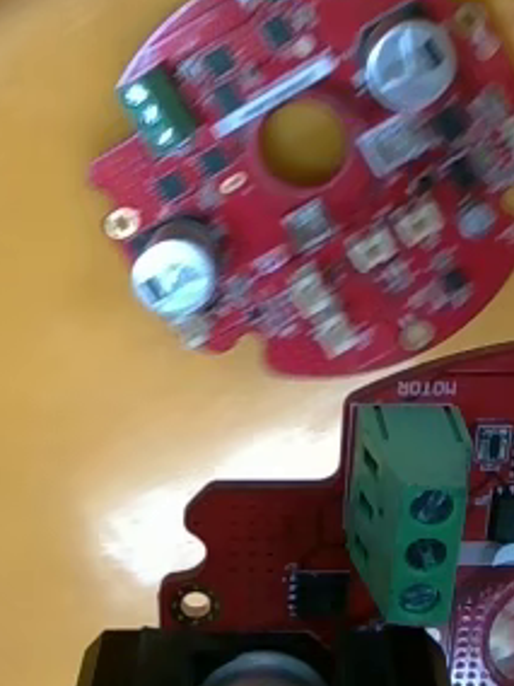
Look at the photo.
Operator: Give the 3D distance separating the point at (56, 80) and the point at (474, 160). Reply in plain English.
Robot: They're about 3.5 inches apart.
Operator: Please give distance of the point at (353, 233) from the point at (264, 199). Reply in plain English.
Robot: It comes to 0.8 inches.
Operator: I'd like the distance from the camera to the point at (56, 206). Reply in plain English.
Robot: Approximately 8.2 inches.
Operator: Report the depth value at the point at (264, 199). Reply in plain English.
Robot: I'd estimate 7.9 inches.
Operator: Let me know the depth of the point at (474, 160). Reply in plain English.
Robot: About 7.7 inches from the camera.
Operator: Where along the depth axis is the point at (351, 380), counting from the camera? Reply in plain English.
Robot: 9.3 inches, roughly.
